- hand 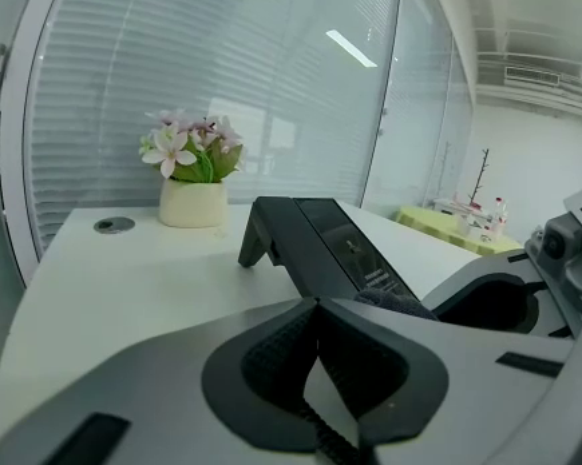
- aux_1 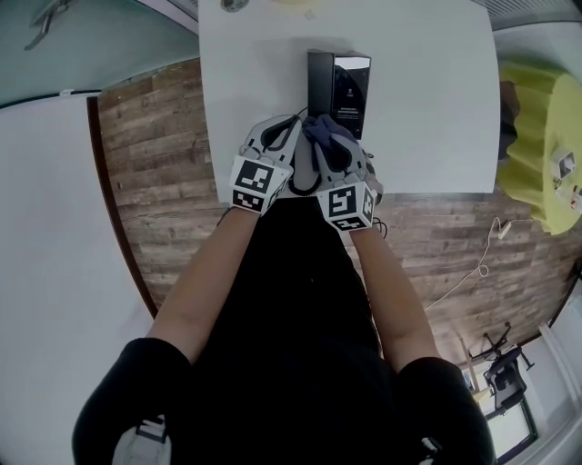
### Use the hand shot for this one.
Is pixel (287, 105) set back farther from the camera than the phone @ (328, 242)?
yes

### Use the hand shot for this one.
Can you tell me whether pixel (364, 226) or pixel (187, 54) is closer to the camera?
pixel (187, 54)

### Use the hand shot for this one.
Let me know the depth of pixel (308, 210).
roughly 222 mm

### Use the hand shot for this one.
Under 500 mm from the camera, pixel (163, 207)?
yes

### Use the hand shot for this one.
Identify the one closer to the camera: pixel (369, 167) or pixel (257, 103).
pixel (257, 103)

